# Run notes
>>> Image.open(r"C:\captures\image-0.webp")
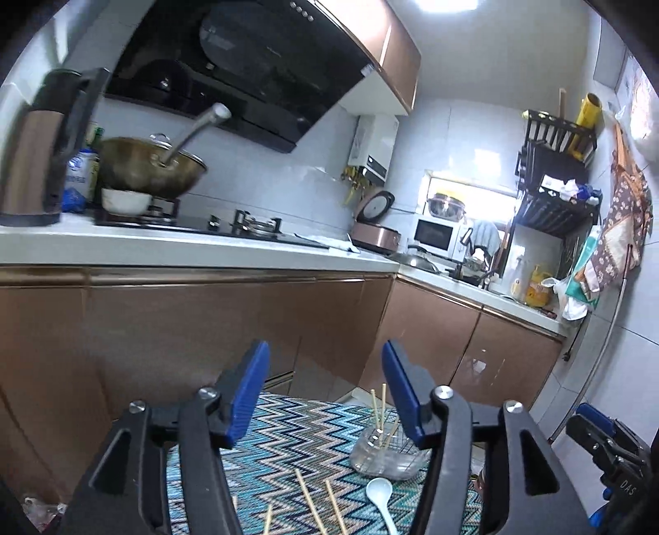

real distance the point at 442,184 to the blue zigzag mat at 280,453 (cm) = 185.0
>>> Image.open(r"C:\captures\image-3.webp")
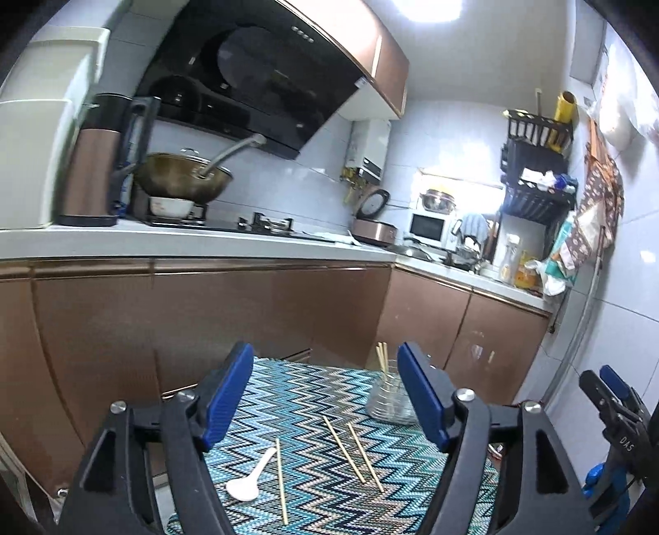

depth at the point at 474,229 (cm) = 136.5
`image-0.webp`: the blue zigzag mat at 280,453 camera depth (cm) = 39.4
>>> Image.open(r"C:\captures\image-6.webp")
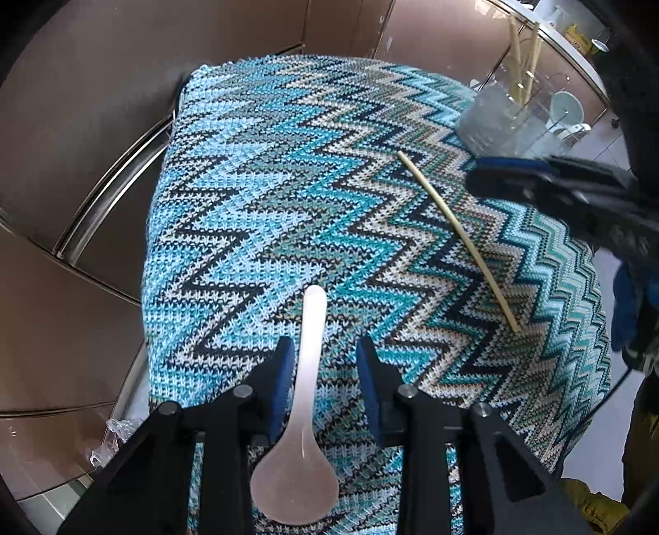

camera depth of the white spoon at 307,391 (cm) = 13.5
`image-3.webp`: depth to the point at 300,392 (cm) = 58.6
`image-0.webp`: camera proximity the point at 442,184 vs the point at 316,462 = point at 316,462
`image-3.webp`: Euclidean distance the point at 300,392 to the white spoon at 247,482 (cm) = 30.2
